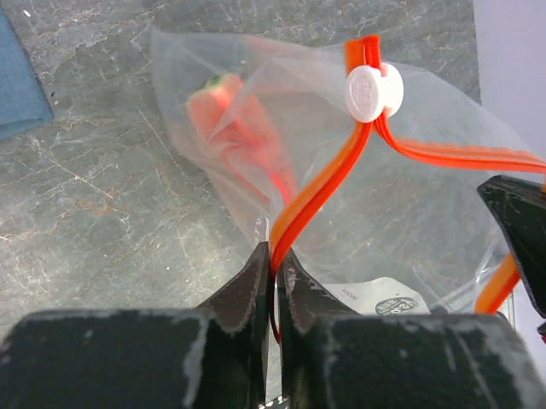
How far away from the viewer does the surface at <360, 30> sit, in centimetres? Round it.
45 centimetres
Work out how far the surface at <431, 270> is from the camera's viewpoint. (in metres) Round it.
0.56 metres
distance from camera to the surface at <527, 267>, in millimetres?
185 millimetres
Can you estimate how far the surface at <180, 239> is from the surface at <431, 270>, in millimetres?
423 millimetres
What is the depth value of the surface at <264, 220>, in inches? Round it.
16 inches
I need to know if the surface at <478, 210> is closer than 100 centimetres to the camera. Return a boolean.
true
